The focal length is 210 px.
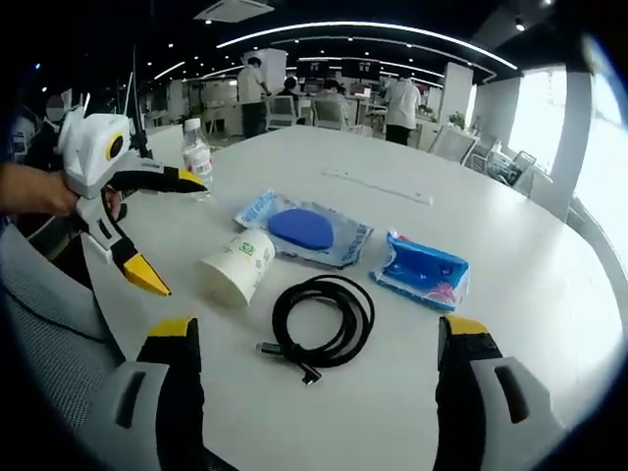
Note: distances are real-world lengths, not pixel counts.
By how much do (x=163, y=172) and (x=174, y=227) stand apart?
0.546 feet

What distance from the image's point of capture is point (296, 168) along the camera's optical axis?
54.9 cm

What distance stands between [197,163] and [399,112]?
259.3cm

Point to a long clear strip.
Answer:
(378, 184)

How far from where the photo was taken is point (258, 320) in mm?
209

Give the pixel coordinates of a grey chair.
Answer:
(50, 334)

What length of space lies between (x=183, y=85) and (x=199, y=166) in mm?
6287

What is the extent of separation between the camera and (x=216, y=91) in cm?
413.7

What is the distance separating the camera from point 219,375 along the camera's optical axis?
0.498 feet

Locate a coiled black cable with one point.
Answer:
(320, 318)

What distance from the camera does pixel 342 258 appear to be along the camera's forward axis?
27.7 cm

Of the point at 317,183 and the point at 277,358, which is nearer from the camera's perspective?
the point at 277,358

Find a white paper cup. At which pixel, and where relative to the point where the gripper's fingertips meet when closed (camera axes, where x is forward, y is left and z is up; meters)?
(235, 264), offset (0.070, 0.093, 0.022)

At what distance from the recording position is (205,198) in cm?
40.3

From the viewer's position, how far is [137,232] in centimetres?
30.4

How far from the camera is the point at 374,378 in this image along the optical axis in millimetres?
162

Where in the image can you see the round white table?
[510, 216]

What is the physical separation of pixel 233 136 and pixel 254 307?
15.001ft

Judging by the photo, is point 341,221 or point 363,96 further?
point 363,96

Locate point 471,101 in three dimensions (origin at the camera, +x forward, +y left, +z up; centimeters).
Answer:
(337.9, -391.2, 330.2)

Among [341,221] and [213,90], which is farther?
[213,90]

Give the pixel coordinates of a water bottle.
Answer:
(198, 152)

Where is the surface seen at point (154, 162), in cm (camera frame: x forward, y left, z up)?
(18.8, 20.0, 8.6)
